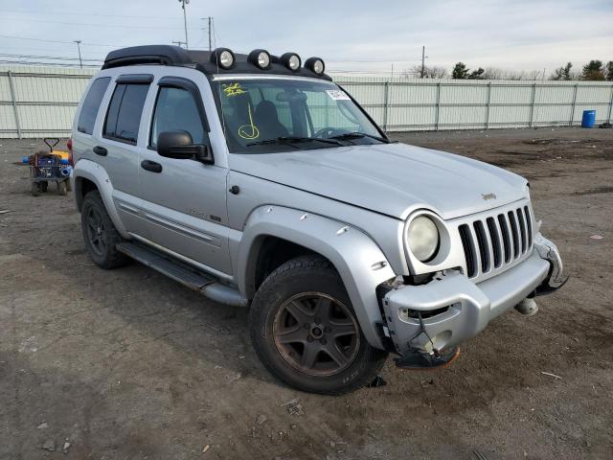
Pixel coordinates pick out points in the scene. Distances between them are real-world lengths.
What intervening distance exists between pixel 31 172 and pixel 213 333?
24.1 ft

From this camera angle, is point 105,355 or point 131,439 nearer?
point 131,439

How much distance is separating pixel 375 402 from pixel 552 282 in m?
1.51

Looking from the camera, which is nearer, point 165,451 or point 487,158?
point 165,451

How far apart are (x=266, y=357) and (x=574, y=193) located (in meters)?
8.76

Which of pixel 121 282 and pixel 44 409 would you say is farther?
pixel 121 282

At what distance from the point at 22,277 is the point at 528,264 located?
471cm

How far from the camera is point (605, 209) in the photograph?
8188 mm

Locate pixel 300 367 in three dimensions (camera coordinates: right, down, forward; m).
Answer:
(-0.04, 0.84, 3.03)

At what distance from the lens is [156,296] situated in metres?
4.55

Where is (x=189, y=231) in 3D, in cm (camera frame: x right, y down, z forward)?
(-88, 1, 372)

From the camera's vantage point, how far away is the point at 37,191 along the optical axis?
9.45 meters

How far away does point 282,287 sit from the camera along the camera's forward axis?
9.59 feet

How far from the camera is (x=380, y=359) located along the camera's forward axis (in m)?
2.81

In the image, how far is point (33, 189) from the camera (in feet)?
30.7

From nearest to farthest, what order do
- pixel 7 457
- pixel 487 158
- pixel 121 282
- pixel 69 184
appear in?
1. pixel 7 457
2. pixel 121 282
3. pixel 69 184
4. pixel 487 158

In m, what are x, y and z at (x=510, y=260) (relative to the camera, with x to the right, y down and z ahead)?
(1.25, 0.19, 3.04)

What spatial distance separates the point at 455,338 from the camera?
99.3 inches

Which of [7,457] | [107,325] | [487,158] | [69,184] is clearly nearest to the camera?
[7,457]

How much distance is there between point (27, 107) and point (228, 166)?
71.5ft

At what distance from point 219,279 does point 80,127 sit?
2.78 meters

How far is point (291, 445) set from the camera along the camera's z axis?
261cm

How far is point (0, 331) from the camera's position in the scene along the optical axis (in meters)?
3.84
